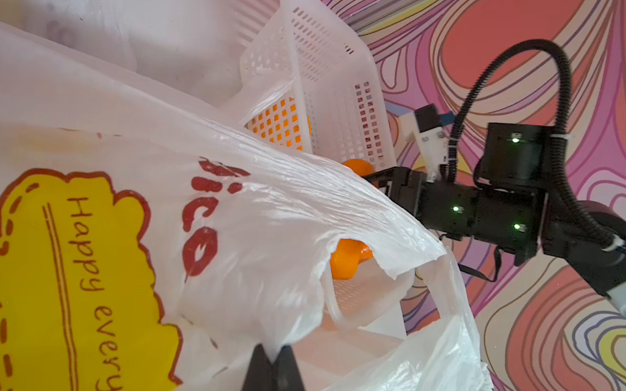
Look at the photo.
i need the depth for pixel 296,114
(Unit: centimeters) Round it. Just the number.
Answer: 35
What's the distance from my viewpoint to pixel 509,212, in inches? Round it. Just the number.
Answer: 16
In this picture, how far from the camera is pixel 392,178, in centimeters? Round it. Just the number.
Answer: 45
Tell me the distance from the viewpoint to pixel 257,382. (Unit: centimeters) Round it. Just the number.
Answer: 8
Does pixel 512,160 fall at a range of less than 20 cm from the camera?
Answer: no
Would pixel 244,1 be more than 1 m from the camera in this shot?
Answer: no
